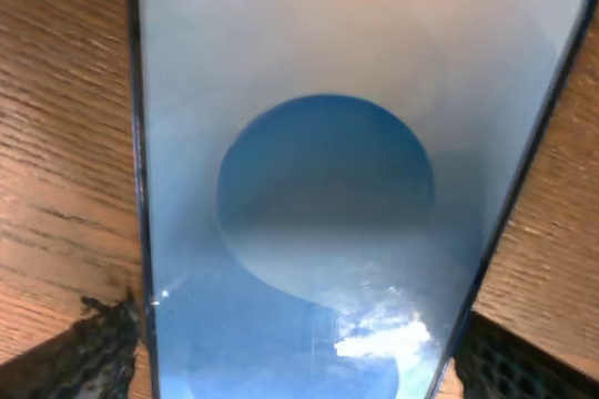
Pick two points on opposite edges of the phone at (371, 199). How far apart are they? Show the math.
Actual size ≈ 8.6 cm
Edge pixels: (139, 199), (514, 199)
Apparent size = 514 - 139 = 375 px
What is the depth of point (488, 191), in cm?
8.0
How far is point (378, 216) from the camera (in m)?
0.080
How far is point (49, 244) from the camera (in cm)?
8.9
